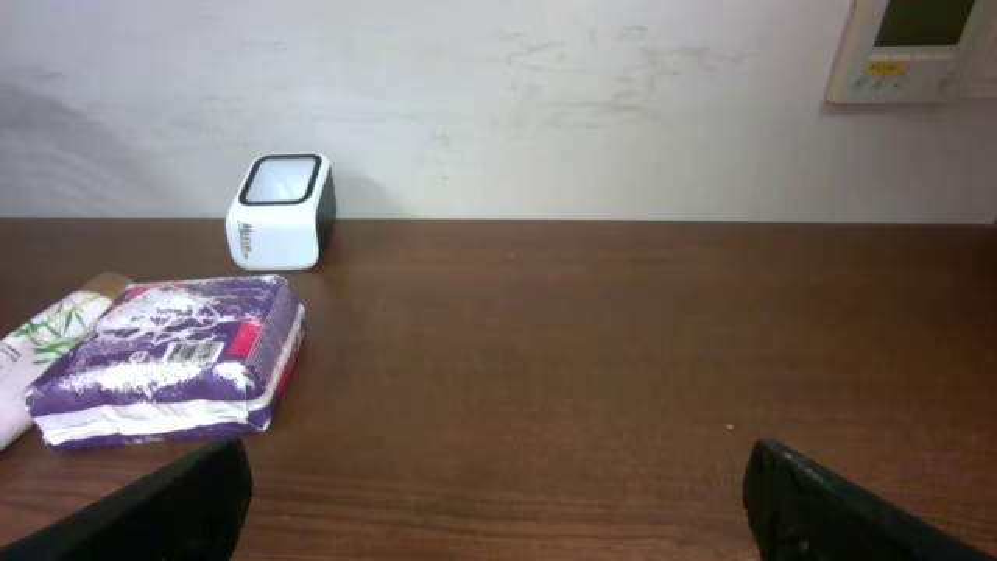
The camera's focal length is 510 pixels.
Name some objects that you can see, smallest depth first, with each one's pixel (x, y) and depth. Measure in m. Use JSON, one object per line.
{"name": "purple plastic package", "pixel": [209, 357], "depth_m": 0.306}
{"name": "white wall thermostat", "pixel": [282, 215], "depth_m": 0.496}
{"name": "white wall thermostat", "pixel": [891, 50], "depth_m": 0.506}

